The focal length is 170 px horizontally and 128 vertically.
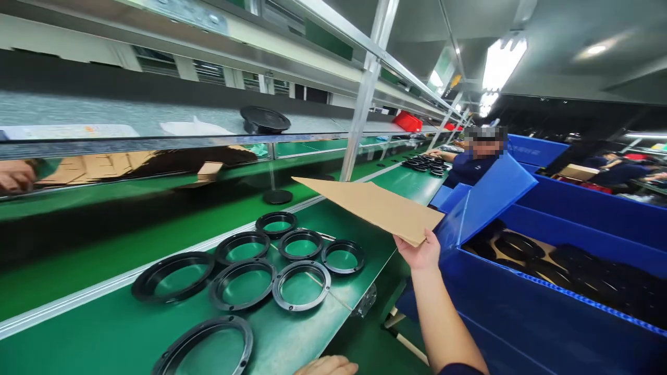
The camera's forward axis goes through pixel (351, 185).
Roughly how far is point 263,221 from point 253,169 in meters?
0.735

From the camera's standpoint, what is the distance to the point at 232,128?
421mm

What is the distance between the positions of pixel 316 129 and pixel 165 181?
31.04 inches

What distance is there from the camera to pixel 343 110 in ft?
3.057

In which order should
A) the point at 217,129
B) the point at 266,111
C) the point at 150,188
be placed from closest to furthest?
the point at 217,129 < the point at 266,111 < the point at 150,188

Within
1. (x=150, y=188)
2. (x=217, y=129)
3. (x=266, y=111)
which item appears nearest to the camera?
(x=217, y=129)

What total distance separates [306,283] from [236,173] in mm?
899

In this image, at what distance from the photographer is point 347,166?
31.13 inches

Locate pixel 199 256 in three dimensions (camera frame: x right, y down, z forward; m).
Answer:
(-0.350, 0.215, 0.382)

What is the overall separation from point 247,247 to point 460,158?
69.32 inches

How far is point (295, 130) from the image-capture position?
598 millimetres

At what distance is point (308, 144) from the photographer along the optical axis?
3.891 metres

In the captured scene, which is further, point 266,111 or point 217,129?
point 266,111

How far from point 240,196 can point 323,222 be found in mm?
1058

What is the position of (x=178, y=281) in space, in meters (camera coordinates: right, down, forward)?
(-0.411, 0.301, 0.394)

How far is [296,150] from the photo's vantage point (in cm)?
373.1

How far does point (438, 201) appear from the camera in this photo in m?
1.103

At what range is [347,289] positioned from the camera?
42.2 centimetres

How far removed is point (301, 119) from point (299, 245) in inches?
23.02

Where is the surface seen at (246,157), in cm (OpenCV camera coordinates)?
(-64.4, -23.1, 101.2)

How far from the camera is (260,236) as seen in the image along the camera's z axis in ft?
1.513
